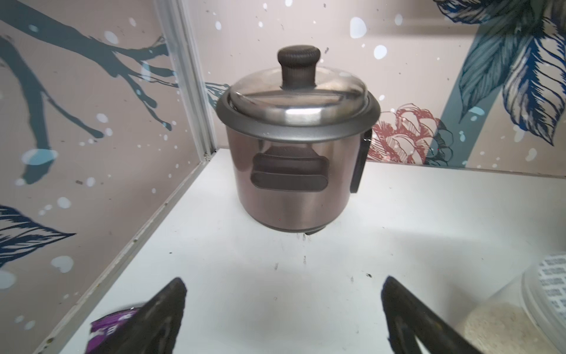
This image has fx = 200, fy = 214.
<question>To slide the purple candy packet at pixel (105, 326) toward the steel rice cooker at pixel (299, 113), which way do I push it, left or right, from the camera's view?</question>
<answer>right</answer>
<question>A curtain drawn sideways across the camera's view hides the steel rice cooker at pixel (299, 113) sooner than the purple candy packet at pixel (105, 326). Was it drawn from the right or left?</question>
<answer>right</answer>
